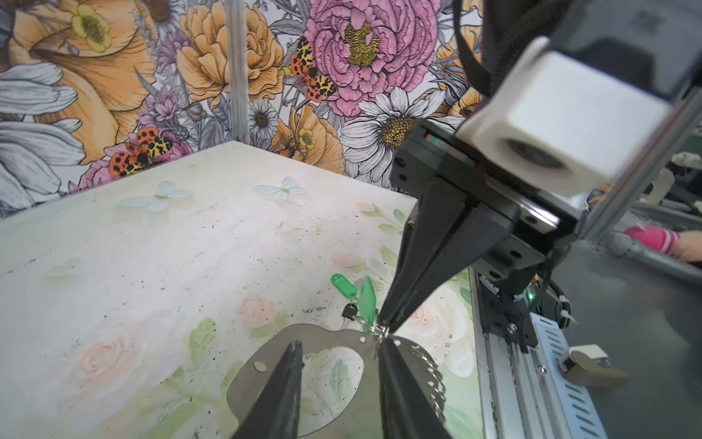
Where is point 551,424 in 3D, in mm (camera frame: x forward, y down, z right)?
(287, 207, 216)

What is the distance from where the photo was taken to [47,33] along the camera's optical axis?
38.3 centimetres

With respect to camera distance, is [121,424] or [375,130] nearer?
[121,424]

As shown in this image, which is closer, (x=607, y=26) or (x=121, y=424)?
(x=607, y=26)

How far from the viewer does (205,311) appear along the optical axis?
1.043 ft

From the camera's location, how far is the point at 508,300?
1.335 feet

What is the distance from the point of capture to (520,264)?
0.531 feet

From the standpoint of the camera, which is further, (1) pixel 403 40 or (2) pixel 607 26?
(1) pixel 403 40

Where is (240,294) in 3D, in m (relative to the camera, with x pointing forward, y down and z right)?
(0.347, 0.096, -0.153)

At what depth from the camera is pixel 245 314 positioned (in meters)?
0.324

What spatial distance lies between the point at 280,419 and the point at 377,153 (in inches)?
28.38

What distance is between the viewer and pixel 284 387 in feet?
0.236

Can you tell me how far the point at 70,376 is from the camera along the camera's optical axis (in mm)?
239

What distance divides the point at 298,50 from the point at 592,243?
2.879 feet

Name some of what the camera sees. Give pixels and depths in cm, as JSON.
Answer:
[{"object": "small dark key", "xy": [350, 312], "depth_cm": 35.3}]

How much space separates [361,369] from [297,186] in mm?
431

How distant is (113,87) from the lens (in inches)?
19.26
